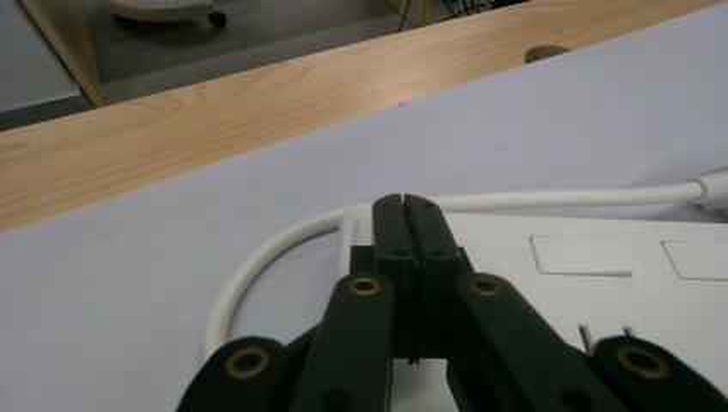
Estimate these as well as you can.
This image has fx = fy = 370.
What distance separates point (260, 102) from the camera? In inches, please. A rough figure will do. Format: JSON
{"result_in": 9}
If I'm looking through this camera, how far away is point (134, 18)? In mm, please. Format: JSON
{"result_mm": 1396}
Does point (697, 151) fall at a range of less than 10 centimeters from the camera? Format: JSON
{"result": false}
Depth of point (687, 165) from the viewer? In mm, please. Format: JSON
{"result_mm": 179}
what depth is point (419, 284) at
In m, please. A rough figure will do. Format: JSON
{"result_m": 0.08}
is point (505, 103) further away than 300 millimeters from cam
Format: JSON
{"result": false}
